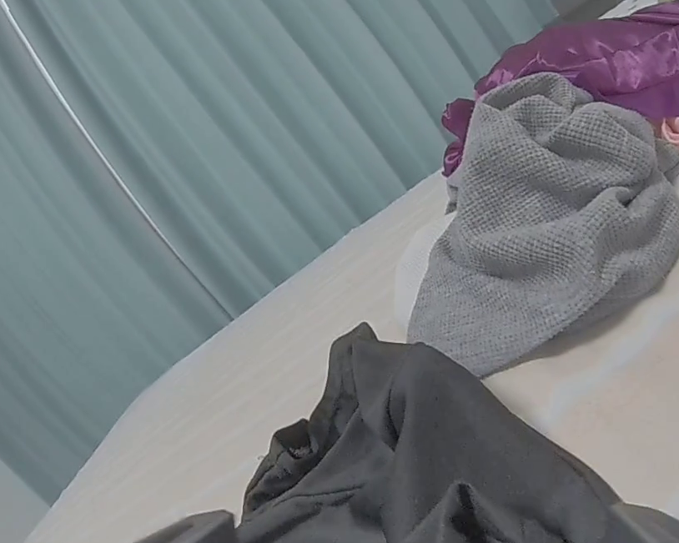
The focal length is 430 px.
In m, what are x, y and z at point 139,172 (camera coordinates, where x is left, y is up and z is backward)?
(0.713, 0.352, -1.483)

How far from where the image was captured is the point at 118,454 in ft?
2.524

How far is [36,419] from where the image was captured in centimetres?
181.4

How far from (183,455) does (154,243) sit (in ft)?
4.052

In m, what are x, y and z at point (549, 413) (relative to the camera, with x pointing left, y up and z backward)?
(-0.086, -0.059, -0.159)

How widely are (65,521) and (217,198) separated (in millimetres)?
1105

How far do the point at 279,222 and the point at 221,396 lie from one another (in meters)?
0.987

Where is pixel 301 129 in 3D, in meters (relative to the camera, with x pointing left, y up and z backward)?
(0.132, 0.469, -1.419)

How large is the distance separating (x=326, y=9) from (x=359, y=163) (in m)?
0.523

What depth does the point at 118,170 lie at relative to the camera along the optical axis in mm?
1485

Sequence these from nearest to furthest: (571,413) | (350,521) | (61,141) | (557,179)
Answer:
1. (571,413)
2. (350,521)
3. (557,179)
4. (61,141)

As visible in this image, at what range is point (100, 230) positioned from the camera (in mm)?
1548

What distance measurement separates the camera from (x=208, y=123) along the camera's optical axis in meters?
1.429

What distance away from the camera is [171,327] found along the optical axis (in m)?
1.627

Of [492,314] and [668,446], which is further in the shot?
[492,314]

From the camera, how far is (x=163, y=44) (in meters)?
1.367

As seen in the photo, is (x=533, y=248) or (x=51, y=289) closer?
(x=533, y=248)

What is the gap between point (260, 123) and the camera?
1.420 m

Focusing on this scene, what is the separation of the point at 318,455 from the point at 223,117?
1399mm

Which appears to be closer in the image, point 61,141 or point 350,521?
point 350,521

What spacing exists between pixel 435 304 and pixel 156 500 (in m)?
0.357

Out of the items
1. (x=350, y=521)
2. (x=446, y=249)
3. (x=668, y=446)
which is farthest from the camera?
(x=446, y=249)

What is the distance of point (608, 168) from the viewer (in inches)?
7.56
